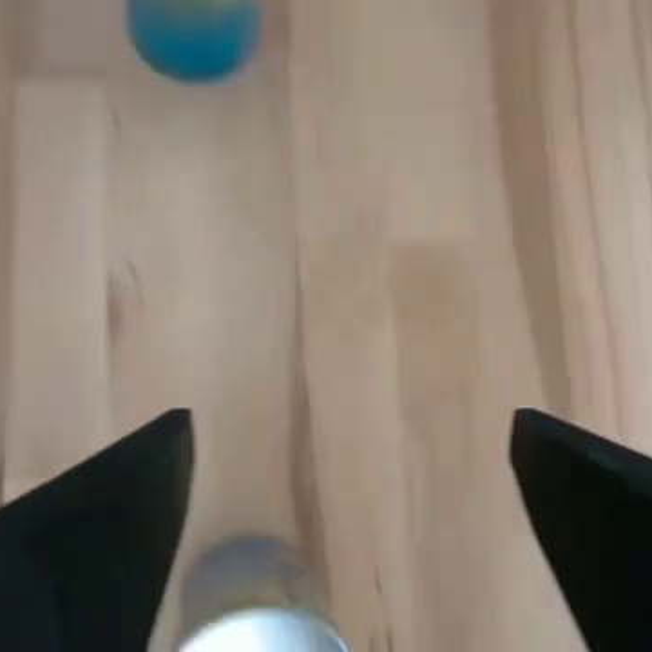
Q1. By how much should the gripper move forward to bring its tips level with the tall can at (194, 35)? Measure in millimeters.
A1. Roughly 192 mm ahead of the tips.

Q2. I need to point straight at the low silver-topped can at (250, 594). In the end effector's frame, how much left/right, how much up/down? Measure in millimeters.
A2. Go 29 mm left and 94 mm down.

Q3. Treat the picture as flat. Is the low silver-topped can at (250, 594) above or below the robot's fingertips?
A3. The low silver-topped can at (250, 594) appears below the robot's fingertips in the picture.

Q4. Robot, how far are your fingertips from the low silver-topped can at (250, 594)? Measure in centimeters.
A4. roughly 11.2 cm

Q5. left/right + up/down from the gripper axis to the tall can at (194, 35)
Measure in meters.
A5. Move 0.060 m left and 0.088 m up.

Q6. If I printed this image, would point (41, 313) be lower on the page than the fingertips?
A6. No.

